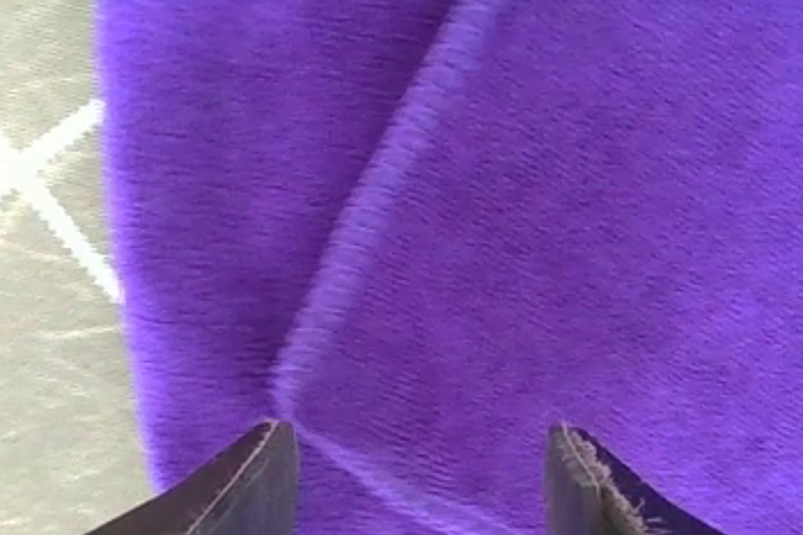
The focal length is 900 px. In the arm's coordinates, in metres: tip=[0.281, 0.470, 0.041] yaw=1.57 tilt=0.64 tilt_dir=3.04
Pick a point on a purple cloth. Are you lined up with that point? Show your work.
Purple cloth: pixel (604, 106)
Spot straight below the gripper: (411, 413)
Gap right in the image: about 0.033 m
Gap up in the image: about 0.055 m
Image right, in the arm's axes = (cos(yaw), sin(yaw)) = (cos(1.57), sin(1.57)) = (0.001, 1.000)
Image up, in the arm's axes = (-sin(yaw), cos(yaw)) = (-1.000, 0.001)
Move = gap right * image right + gap up * image up = 0.033 * (0.001, 1.000) + 0.055 * (-1.000, 0.001) = (-0.055, 0.033) m
Goal = tip + move = (0.281, 0.470) + (-0.055, 0.033) = (0.226, 0.503) m
Distance to move = sqrt((-0.055)^2 + 0.033^2) = 0.064 m
Lined up (within 0.02 m)? 0.064 >= 0.02, so no
